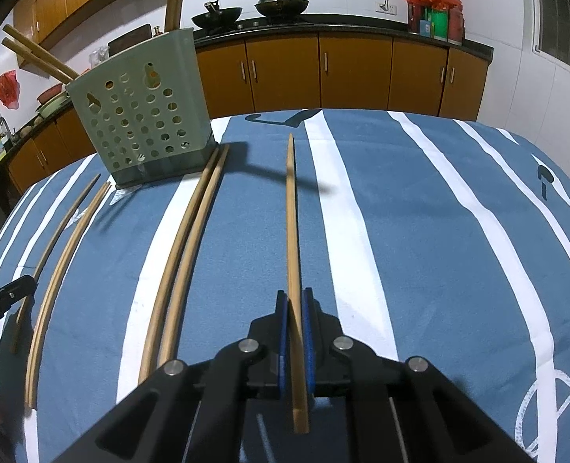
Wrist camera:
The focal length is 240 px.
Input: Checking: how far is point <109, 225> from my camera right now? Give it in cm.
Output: 19.4 centimetres, roughly.
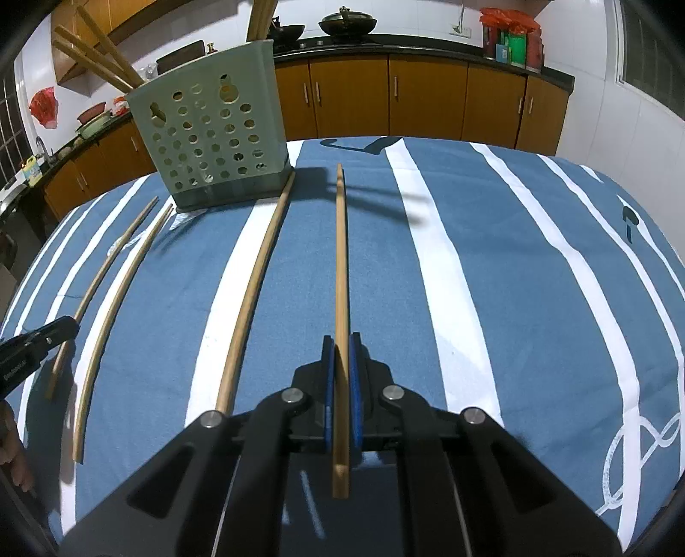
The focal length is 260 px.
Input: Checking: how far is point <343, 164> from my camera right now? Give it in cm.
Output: 26.7 centimetres, roughly.
